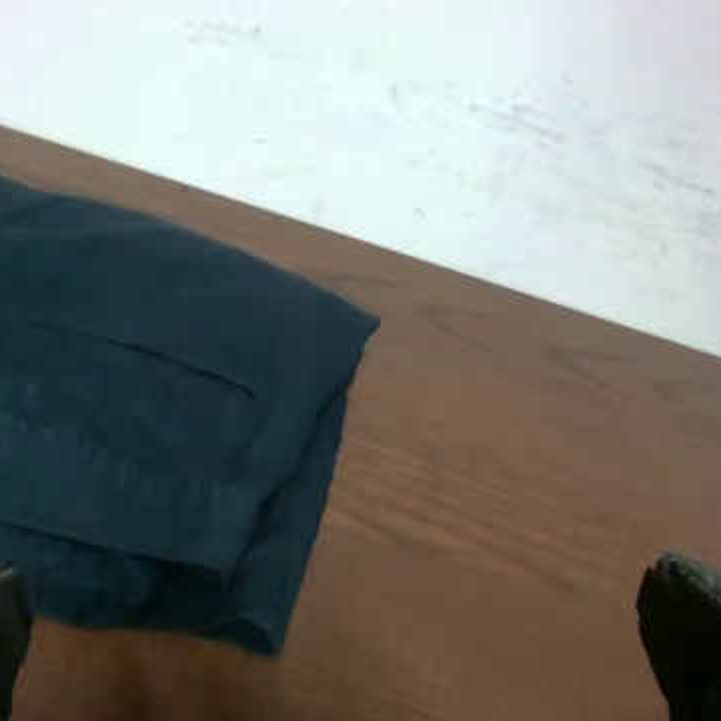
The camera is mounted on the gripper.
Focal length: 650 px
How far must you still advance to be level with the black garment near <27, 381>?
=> 6.7 in
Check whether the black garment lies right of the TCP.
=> no
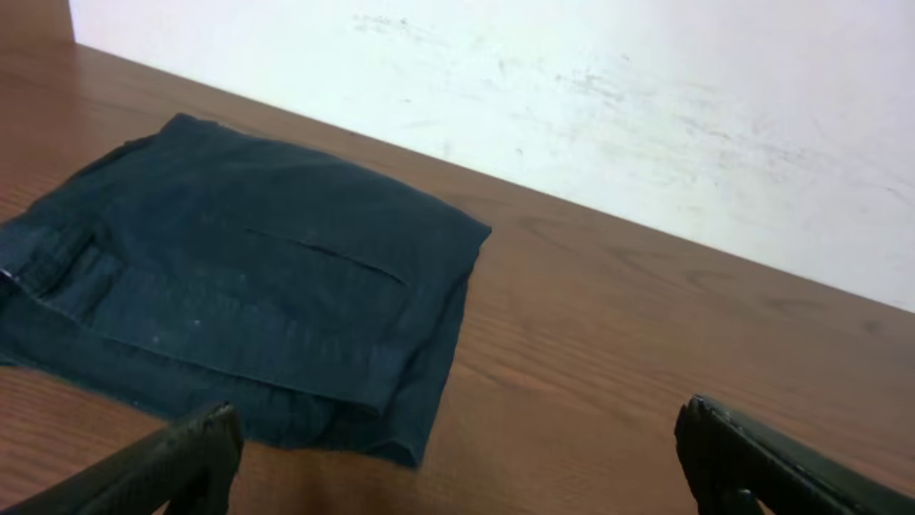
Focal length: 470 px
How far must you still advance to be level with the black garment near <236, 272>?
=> 6.7 in
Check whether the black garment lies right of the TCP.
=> no
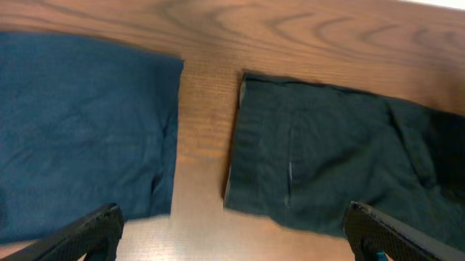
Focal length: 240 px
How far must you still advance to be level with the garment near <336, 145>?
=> 11.2 in
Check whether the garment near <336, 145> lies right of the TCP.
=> yes
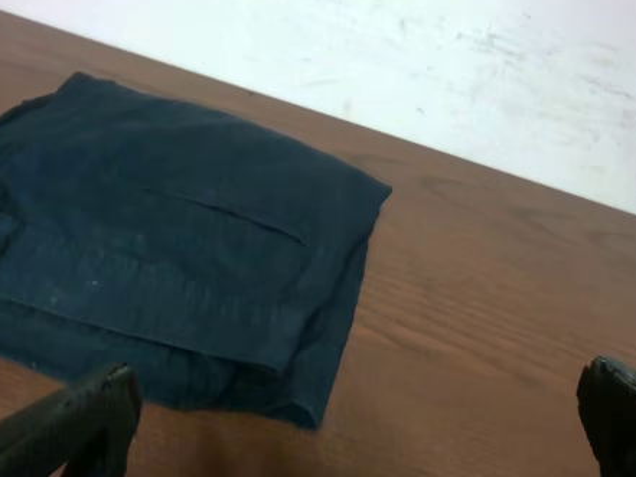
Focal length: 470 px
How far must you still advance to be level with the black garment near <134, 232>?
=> 6.6 in
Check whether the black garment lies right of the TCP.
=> no
